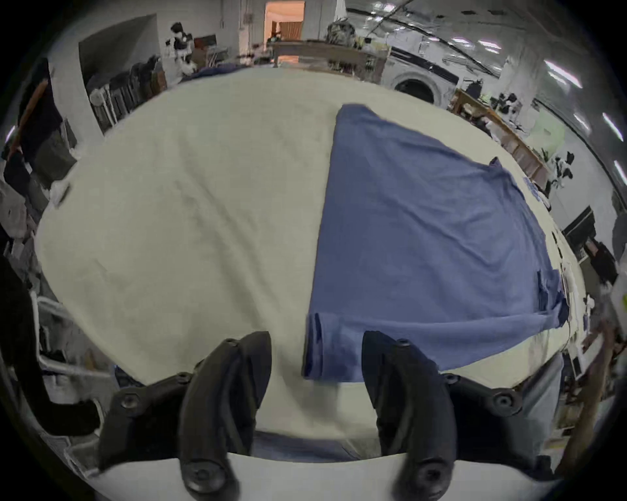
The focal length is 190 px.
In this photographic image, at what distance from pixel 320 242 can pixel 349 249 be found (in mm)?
28

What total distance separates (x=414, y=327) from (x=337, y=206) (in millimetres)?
151

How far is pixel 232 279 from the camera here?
0.14m

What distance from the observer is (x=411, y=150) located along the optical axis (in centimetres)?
28.4

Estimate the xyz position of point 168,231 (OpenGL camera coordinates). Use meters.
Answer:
(-0.143, 0.019, -0.146)

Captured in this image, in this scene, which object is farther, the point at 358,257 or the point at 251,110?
the point at 251,110

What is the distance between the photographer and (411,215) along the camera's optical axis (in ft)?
0.68

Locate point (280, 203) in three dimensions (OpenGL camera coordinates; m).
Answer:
(-0.033, 0.048, -0.181)

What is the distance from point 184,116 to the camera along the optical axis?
26.7 centimetres

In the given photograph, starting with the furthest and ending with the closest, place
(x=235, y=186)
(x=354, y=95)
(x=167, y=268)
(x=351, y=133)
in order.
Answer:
(x=354, y=95), (x=351, y=133), (x=235, y=186), (x=167, y=268)

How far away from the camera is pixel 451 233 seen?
20.6 centimetres

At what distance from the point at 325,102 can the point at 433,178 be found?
0.30 m

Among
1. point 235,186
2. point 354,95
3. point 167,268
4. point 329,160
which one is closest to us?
point 167,268

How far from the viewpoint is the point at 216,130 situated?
9.29 inches

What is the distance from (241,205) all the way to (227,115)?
250 mm

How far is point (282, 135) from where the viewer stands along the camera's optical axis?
0.24m

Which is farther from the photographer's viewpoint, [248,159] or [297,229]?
[248,159]

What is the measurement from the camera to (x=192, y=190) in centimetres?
17.2

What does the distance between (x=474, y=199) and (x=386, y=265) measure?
270 mm

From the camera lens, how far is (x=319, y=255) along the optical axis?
0.17 metres

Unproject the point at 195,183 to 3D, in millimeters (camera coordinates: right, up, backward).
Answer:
(-137, 78, -178)

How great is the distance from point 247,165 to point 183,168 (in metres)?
0.09

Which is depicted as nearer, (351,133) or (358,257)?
(358,257)
